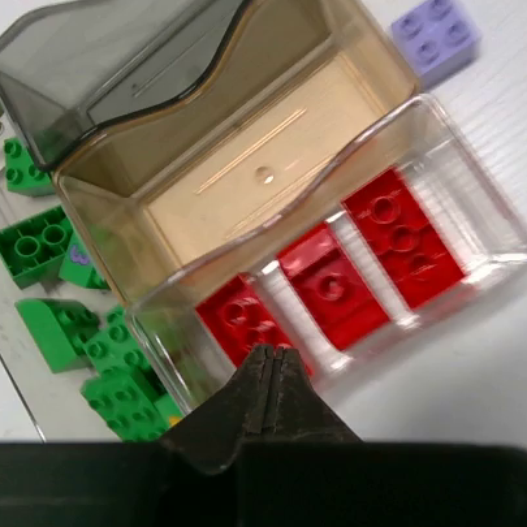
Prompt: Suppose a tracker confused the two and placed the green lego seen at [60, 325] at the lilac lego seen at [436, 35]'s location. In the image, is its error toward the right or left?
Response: right

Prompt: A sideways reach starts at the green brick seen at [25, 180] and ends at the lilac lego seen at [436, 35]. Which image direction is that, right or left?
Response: right

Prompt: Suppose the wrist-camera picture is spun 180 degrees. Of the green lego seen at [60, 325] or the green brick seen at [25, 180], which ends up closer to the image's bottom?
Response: the green brick

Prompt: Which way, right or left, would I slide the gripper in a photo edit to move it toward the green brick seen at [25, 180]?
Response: left

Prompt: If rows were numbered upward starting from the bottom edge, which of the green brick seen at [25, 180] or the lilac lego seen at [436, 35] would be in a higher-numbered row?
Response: the lilac lego

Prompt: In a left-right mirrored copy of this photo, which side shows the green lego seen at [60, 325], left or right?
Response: right

